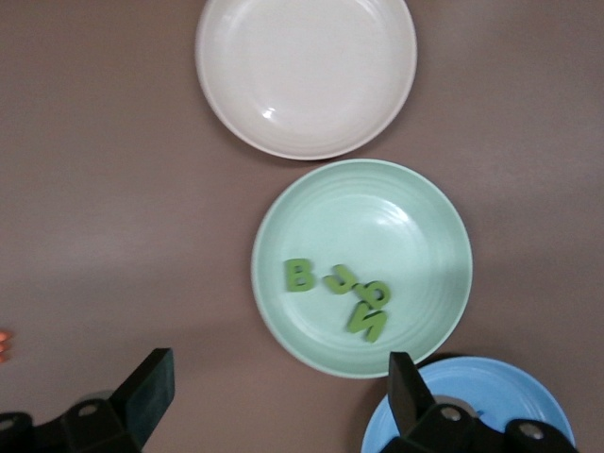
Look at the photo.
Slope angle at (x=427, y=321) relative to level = 32 deg
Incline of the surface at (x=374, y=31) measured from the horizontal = 7 deg
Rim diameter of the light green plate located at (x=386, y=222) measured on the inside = 189 mm
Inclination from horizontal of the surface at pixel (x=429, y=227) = 27 deg
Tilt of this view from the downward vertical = 1 deg
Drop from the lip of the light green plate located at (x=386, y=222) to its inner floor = 23 mm
